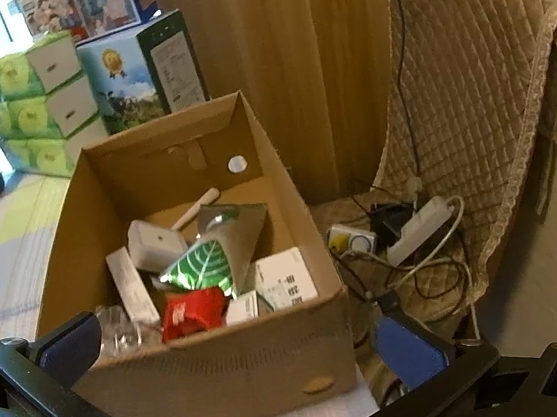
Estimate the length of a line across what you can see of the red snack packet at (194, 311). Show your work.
Physical size ≈ 5.3 cm
Edge pixels: (164, 320), (225, 303)
Size in pixels = √((225 − 164)² + (320 − 303)²) = 63 px
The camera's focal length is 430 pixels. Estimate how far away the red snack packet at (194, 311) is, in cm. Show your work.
Distance from the camera = focal length × physical size / size in pixels = 430 × 5.3 / 63 = 36.2 cm
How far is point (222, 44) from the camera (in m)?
0.830
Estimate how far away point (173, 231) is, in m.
0.503
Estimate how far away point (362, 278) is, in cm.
80.4
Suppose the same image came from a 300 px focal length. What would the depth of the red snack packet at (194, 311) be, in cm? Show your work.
Distance from the camera = focal length × physical size / size in pixels = 300 × 5.3 / 63 = 25.2 cm
